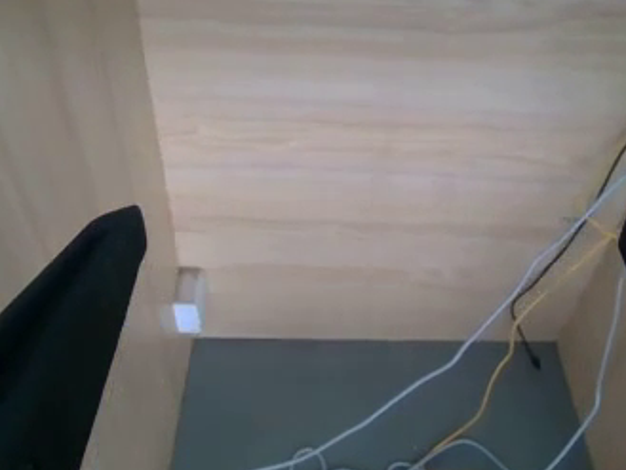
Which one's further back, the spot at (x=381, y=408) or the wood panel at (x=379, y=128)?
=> spot at (x=381, y=408)
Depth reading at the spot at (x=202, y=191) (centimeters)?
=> 99.9
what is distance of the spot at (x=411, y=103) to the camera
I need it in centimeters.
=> 89.9
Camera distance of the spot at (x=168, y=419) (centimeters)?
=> 104.8
